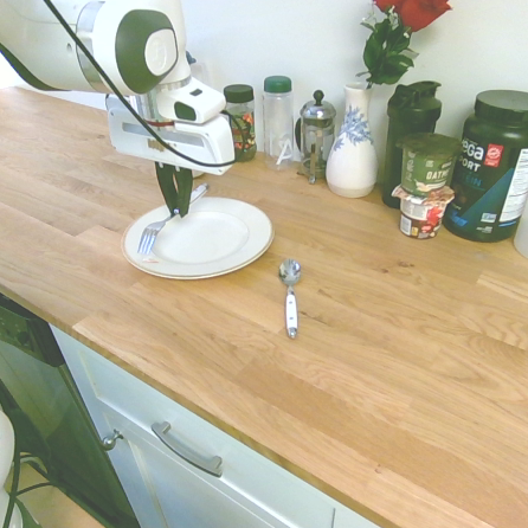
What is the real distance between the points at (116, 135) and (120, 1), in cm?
23.7
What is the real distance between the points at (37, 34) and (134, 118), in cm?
18.1
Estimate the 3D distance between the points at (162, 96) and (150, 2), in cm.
10.8
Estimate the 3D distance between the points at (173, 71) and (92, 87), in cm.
11.2
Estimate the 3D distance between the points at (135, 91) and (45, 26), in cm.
10.6
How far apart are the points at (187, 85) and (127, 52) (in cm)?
14.1
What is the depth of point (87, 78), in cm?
51.7
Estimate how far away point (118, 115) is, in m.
0.677
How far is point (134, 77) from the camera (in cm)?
50.9
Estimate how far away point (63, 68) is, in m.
0.511
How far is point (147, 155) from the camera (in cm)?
70.2
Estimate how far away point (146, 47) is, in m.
0.501
